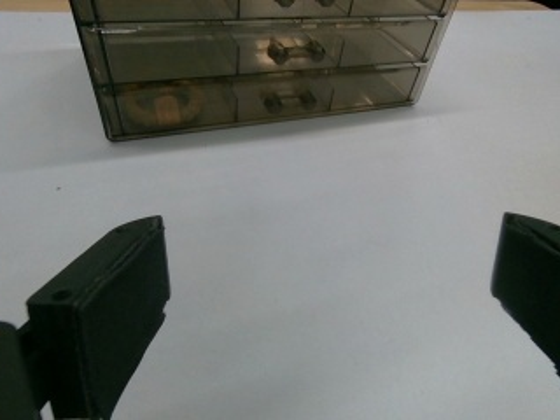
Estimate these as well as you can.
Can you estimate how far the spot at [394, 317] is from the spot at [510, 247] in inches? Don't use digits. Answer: Four inches
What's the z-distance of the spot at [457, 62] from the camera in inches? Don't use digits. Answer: Fifteen inches
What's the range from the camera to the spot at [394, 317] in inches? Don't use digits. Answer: Seven inches
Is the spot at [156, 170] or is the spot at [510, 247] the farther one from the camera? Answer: The spot at [156, 170]
